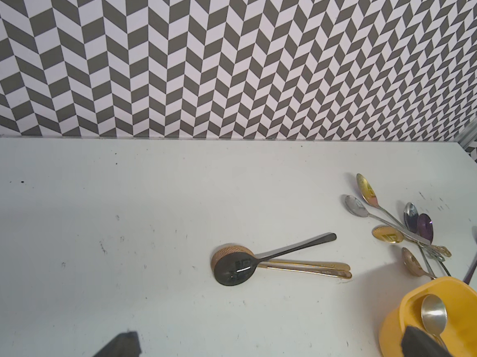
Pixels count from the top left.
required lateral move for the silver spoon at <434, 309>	right
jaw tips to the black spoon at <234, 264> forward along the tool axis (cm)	21.6
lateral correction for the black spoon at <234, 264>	left
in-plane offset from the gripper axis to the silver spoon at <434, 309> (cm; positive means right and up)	(25.8, -24.6)
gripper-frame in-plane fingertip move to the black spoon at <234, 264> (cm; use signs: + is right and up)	(-2.5, -17.4)
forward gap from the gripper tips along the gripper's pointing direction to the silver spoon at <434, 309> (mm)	210
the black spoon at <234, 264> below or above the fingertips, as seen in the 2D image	above
